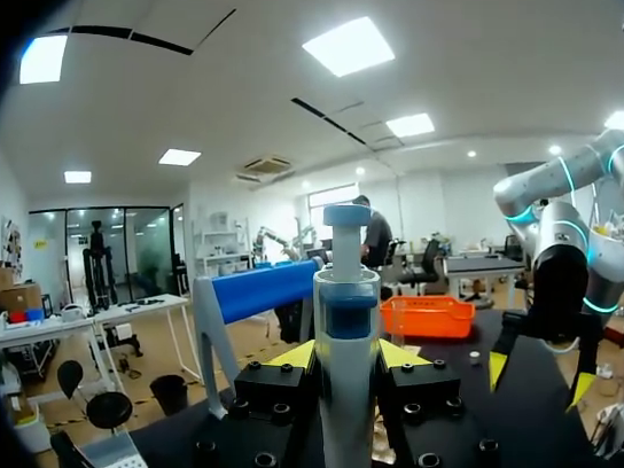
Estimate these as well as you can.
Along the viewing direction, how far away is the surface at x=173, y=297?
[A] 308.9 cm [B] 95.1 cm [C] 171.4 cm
C
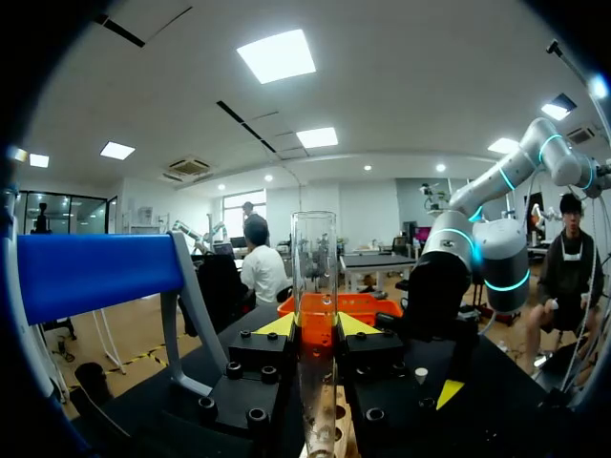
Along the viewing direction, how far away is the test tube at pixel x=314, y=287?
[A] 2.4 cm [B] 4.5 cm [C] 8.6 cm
C
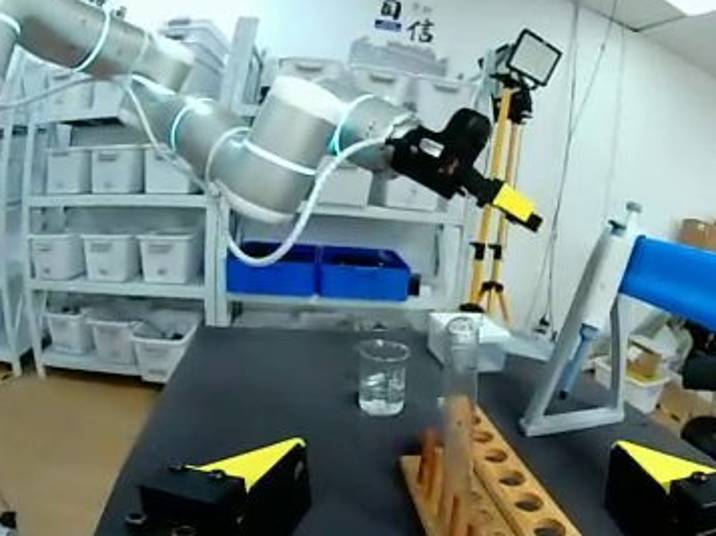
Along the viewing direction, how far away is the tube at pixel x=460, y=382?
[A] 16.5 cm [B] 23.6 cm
B
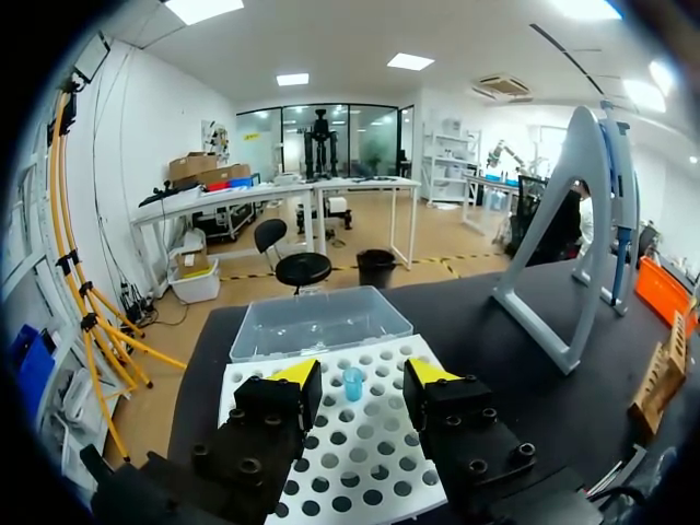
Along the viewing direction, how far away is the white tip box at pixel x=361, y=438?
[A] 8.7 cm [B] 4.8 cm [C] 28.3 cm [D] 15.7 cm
A
